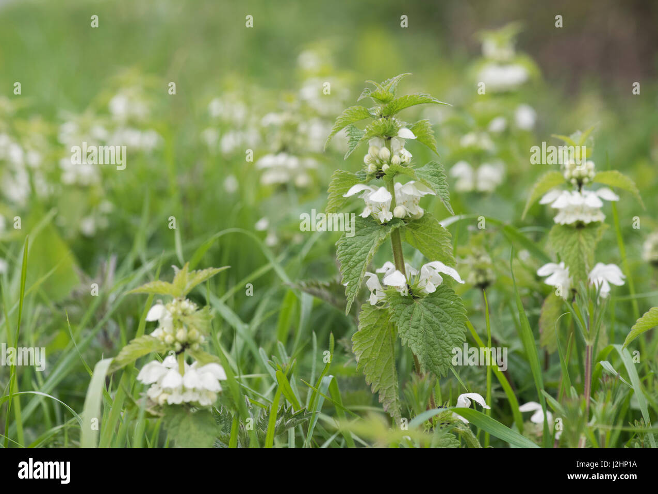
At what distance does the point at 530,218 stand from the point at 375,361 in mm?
1961

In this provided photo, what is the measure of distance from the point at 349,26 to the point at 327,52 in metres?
5.38

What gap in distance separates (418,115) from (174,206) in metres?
2.97

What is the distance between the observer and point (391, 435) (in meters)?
1.09

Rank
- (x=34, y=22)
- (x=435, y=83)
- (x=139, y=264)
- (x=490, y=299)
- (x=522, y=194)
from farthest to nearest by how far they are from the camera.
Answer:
(x=34, y=22), (x=435, y=83), (x=522, y=194), (x=139, y=264), (x=490, y=299)

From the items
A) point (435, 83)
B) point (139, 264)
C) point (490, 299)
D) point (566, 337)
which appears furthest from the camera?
point (435, 83)

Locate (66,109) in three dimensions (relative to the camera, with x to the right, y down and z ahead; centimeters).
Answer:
(-218, -114, 469)

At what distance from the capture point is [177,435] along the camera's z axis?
117 centimetres

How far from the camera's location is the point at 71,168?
2.92 m

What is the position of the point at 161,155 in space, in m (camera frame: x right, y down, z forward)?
(-1.17, -0.63, 3.93)

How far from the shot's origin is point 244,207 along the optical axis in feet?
8.93

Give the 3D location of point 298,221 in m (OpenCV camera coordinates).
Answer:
(-0.13, -0.11, 2.50)

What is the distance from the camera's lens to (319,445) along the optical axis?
5.27 feet

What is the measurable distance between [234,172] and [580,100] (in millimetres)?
4704

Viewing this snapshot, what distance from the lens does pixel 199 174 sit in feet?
10.3

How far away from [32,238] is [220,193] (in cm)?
98

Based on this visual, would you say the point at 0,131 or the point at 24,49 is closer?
the point at 0,131

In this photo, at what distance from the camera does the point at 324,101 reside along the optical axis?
3394 mm

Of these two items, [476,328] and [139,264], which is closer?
[476,328]

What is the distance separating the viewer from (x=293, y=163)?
2.57 m

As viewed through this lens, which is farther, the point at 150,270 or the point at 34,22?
the point at 34,22

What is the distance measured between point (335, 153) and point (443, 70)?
4.58 meters

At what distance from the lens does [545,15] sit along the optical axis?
754 cm
